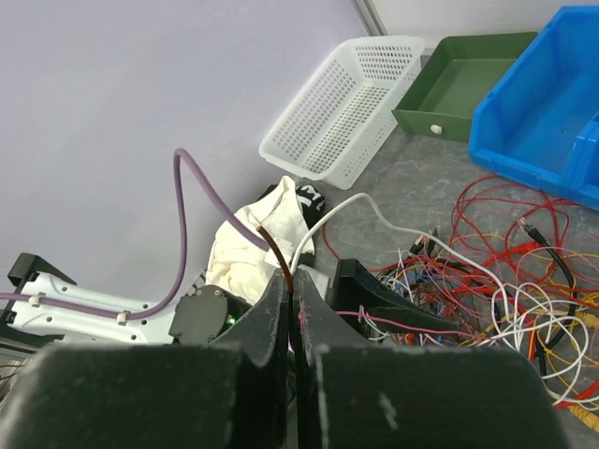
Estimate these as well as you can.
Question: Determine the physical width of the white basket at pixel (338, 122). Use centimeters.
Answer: about 35.2 centimeters

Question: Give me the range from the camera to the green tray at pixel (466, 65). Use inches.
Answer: about 28.9 inches

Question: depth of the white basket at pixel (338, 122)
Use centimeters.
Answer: about 88.3 centimeters

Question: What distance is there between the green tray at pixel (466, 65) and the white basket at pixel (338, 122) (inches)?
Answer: about 11.6 inches

